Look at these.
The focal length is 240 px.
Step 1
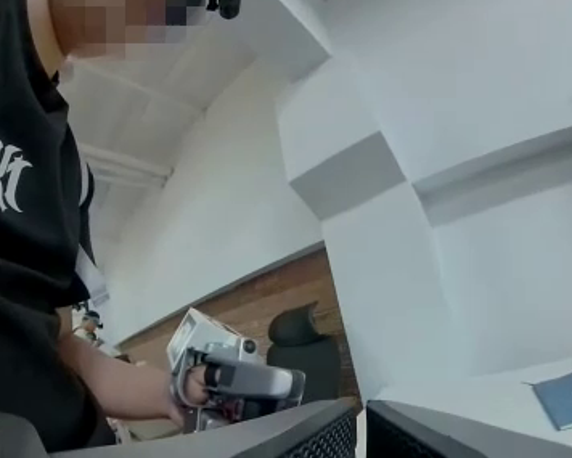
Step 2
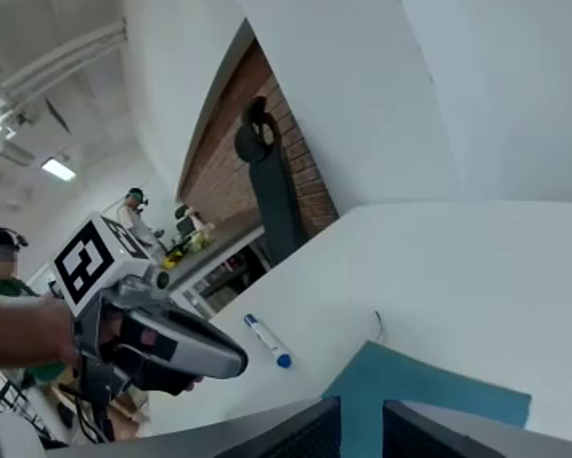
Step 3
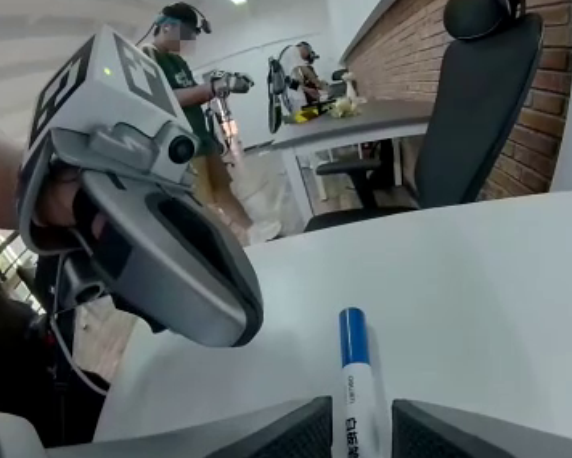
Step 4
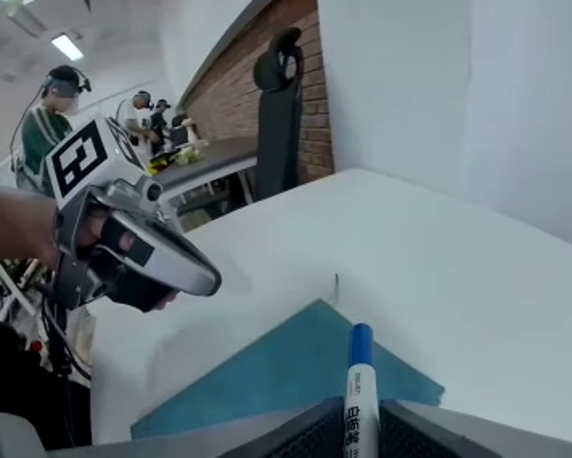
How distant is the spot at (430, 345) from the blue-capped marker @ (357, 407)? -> about 108 millimeters
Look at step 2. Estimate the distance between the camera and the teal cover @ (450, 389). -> about 112 millimeters
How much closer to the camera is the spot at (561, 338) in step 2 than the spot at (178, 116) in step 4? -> 3613 millimeters
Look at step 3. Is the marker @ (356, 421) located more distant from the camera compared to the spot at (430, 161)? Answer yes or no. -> no
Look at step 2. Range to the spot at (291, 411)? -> about 85 millimeters
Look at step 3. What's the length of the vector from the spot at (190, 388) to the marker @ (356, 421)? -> about 115 millimeters
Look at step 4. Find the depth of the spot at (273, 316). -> about 241 millimeters
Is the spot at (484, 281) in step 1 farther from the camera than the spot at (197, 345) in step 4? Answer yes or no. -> yes
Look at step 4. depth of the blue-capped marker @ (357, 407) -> about 93 millimeters
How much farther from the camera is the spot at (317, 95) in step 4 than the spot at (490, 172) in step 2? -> 576 millimeters
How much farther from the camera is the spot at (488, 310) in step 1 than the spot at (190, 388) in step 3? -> 481 millimeters
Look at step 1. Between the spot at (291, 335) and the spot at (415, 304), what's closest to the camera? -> the spot at (415, 304)
